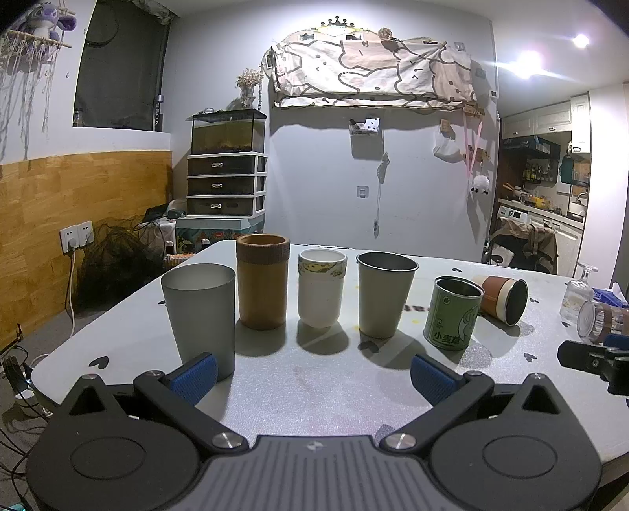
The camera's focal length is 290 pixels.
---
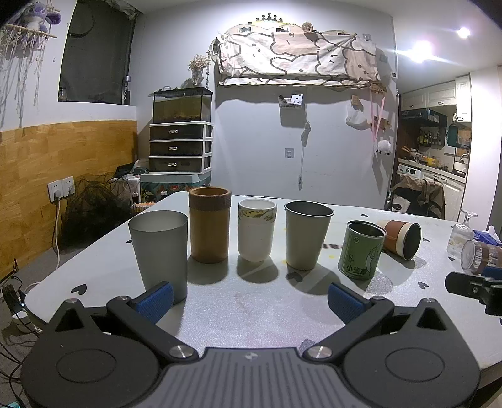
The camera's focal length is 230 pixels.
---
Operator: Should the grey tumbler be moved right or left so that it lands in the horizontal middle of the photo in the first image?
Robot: right
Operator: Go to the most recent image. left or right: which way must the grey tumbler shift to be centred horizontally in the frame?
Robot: right
